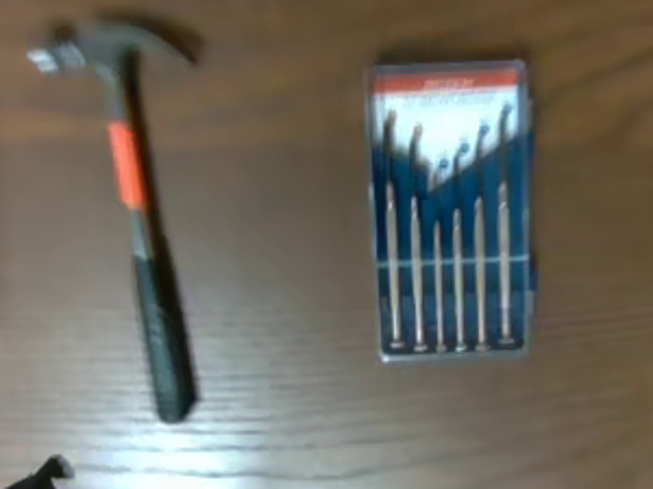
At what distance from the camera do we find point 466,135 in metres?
0.313

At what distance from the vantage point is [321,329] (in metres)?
0.338

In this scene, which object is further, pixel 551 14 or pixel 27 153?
pixel 27 153

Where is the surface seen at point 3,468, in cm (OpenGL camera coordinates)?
(-16.1, -11.3, -36.7)

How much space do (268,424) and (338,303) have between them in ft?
0.233

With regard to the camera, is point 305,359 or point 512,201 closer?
point 512,201

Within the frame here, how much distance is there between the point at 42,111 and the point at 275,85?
4.18 inches

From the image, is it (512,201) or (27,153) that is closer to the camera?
(512,201)

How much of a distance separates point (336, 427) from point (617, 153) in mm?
186

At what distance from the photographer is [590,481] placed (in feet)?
1.103

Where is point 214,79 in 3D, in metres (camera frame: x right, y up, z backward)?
(-0.049, 0.073, -0.325)

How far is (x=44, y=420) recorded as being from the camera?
36.0 cm

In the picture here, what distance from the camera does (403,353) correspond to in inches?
13.00

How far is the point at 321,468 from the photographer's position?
1.147 feet

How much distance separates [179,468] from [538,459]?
0.588 ft

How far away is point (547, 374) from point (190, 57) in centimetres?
22.1

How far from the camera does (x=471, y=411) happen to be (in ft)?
1.107

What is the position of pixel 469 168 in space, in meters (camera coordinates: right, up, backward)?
(0.065, 0.034, -0.315)

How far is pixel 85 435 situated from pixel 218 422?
67 millimetres

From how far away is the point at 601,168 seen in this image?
0.313 m

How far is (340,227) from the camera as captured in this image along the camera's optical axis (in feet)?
1.082
